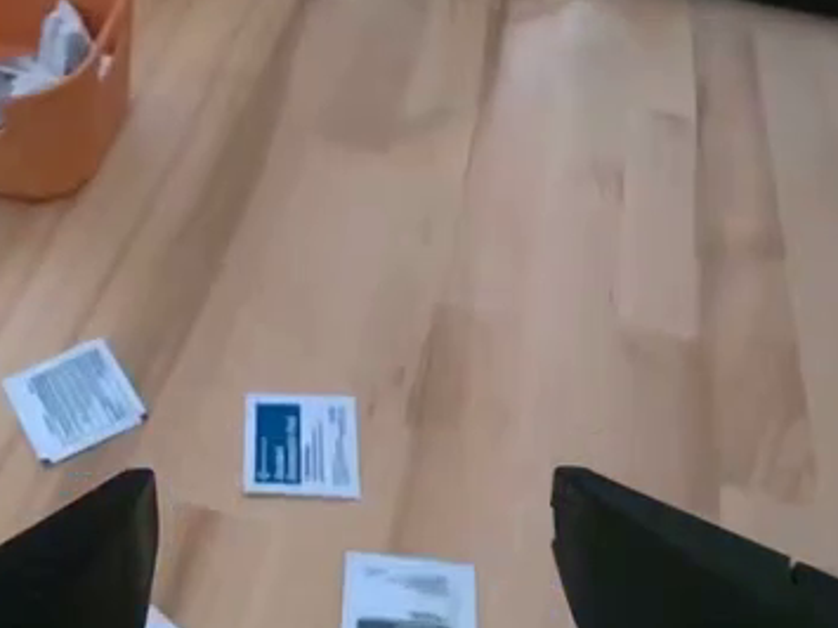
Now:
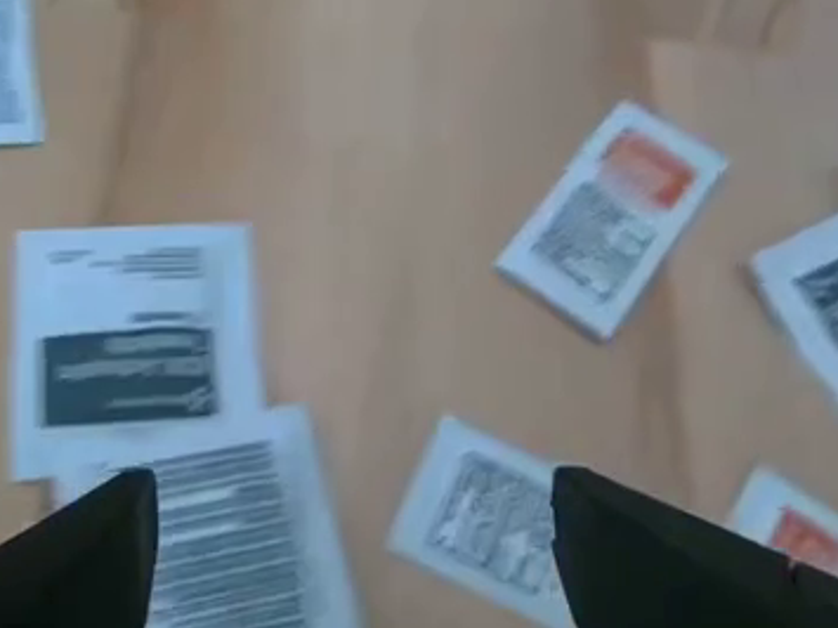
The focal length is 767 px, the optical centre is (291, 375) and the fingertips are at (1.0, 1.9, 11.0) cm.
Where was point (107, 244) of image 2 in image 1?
[396, 567]
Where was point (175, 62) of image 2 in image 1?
[437, 460]
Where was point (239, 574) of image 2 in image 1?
out of view
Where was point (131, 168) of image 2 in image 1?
[409, 522]
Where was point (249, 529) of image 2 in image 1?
out of view
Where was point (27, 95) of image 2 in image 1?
[353, 469]
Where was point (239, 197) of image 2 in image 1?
[470, 549]
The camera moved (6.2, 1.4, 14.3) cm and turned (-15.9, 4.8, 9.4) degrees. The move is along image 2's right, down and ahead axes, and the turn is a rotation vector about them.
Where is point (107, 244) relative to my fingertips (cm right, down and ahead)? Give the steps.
Same point in image 1: (396, 567)
Lens distortion: small
Corrected for the turn = (396, 567) rotated by (15.9, -4.8, -9.4) degrees = (341, 337)
Disparity in x = 341 - 107 = 234 px
Pixels from centre = 341 - 291 = 50 px
Depth = (focal length * move right - pixels from centre * move ahead) / disparity = (767 * 6.2 - 50 * 14.3) / 234 = (4755.4 - 715) / 234 = 4040.4 / 234 = 17.3 cm
Right of the camera = (x - centre x) * depth / focal length = (107 - 291) * 17.3 / 767 = -4.2 cm
Down from the camera = (y - centre y) * depth / focal length = (244 - 375) * 17.3 / 767 = -3.0 cm
From the fingertips = (right, down, depth) - fingertips = (-4.2, -3.0, 17.3) - (1.0, 1.9, 11.0) = (-5.2, -4.9, 6.3) cm
Would the fingertips close on that exact spot? no
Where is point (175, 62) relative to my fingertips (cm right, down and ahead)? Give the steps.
Same point in image 1: (437, 460)
Lens distortion: small
Corrected for the turn = (437, 460) rotated by (15.9, -4.8, -9.4) degrees = (367, 227)
Disparity in x = 367 - 175 = 192 px
Pixels from centre = 367 - 291 = 76 px
Depth = (focal length * move right - pixels from centre * move ahead) / disparity = (767 * 6.2 - 76 * 14.3) / 192 = (4755.4 - 1086.8) / 192 = 3668.6 / 192 = 19.1 cm
Right of the camera = (x - centre x) * depth / focal length = (175 - 291) * 19.1 / 767 = -2.9 cm
Down from the camera = (y - centre y) * depth / focal length = (62 - 375) * 19.1 / 767 = -7.8 cm
From the fingertips = (right, down, depth) - fingertips = (-2.9, -7.8, 19.1) - (1.0, 1.9, 11.0) = (-3.9, -9.7, 8.1) cm
Would the fingertips close on that exact spot? no
